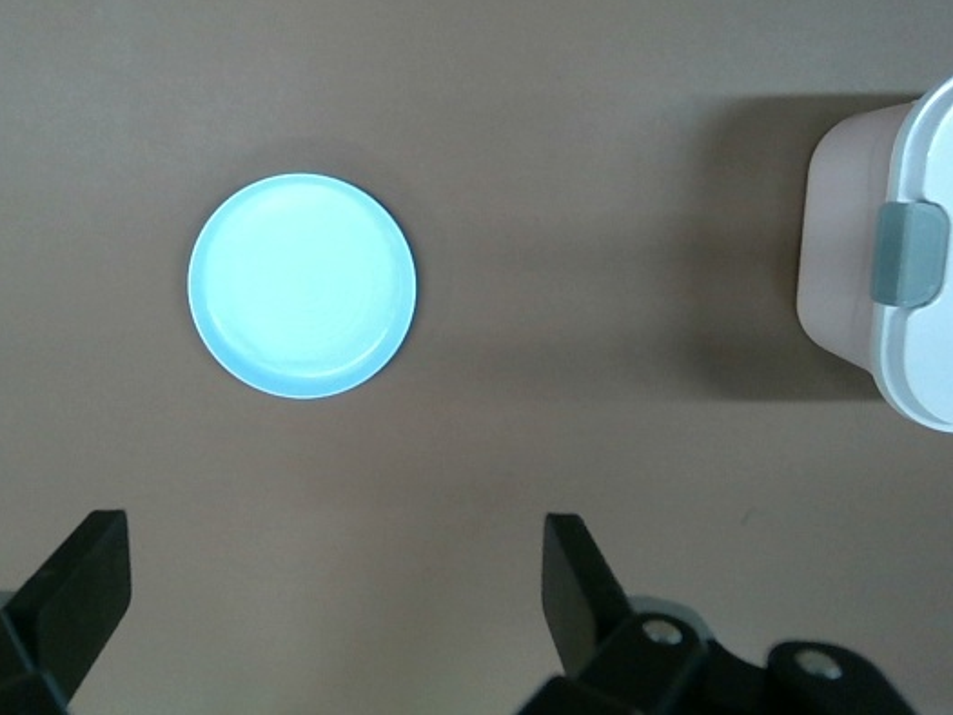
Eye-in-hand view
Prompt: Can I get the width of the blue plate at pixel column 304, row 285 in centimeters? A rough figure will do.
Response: about 19 centimetres

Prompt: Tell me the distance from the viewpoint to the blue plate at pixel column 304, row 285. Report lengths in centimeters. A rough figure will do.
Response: about 59 centimetres

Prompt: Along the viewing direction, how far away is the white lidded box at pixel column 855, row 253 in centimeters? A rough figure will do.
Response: about 49 centimetres

